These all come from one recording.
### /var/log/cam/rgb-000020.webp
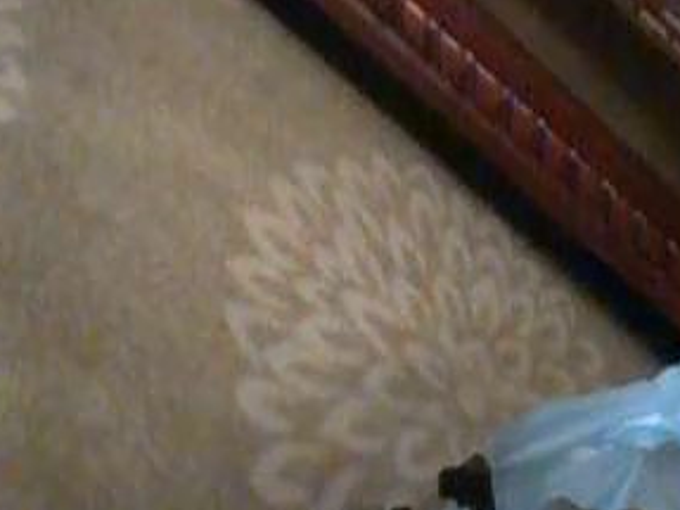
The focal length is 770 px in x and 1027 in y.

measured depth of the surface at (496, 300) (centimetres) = 75
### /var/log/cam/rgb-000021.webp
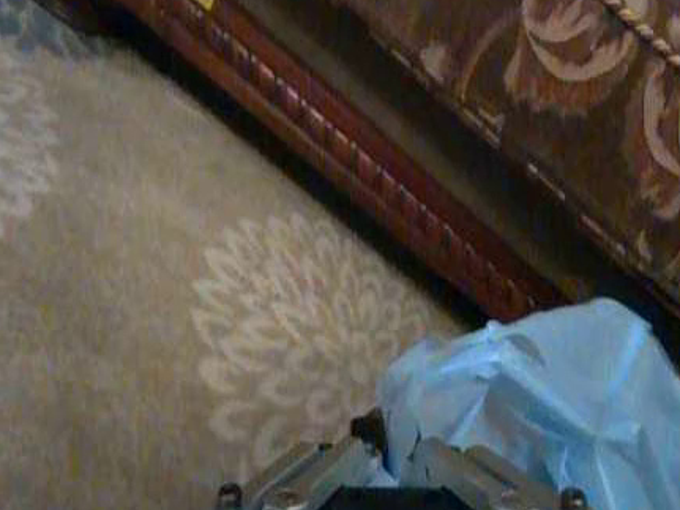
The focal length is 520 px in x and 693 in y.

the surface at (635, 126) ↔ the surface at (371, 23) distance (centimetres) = 31
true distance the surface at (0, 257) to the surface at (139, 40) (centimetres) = 41
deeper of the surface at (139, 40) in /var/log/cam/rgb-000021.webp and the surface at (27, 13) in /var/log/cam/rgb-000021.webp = surface at (139, 40) in /var/log/cam/rgb-000021.webp
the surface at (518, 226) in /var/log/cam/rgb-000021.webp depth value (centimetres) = 74
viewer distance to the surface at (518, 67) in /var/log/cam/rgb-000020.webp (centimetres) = 69
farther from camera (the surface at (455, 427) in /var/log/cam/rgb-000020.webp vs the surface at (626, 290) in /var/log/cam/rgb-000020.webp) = surface at (626, 290) in /var/log/cam/rgb-000020.webp
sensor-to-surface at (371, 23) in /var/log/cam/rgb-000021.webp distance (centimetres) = 58
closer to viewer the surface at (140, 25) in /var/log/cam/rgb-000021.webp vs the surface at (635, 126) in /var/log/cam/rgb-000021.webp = surface at (635, 126) in /var/log/cam/rgb-000021.webp
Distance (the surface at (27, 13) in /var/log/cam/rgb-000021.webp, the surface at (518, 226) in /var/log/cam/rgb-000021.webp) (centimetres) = 71
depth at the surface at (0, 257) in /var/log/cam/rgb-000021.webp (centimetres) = 48
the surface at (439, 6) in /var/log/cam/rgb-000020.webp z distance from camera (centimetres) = 68
